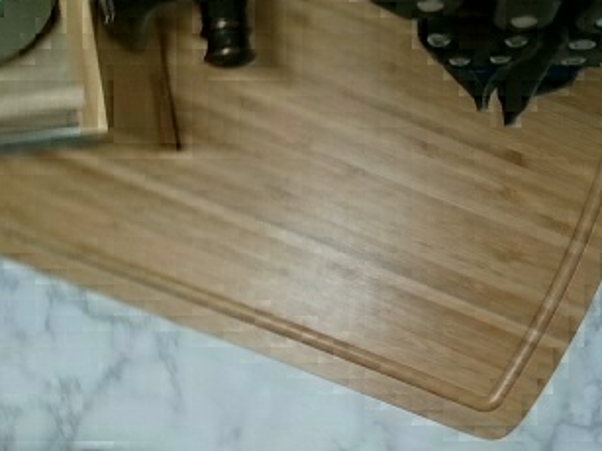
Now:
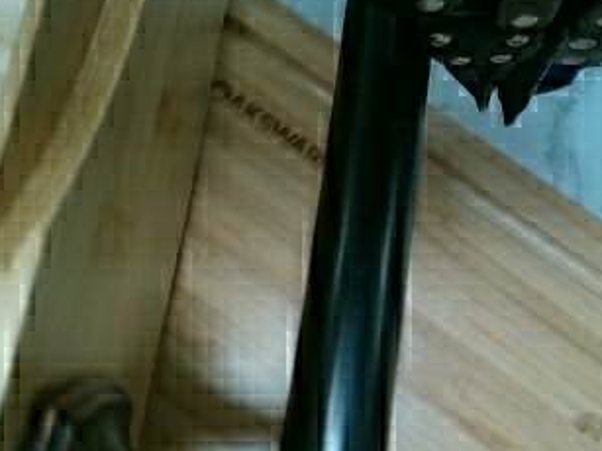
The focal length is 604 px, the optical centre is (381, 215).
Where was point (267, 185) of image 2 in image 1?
out of view
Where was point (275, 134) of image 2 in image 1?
out of view
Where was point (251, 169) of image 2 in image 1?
out of view
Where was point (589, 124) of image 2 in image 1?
out of view
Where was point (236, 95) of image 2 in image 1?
out of view
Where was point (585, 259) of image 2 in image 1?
out of view
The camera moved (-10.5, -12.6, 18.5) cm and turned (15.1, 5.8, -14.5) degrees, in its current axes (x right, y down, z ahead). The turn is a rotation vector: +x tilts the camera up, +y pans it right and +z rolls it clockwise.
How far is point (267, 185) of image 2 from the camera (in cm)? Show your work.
Same point in image 1: out of view, so can't triangulate
Depth ~ 20.1 cm
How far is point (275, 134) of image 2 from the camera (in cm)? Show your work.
Same point in image 1: out of view, so can't triangulate
Depth ~ 20.5 cm
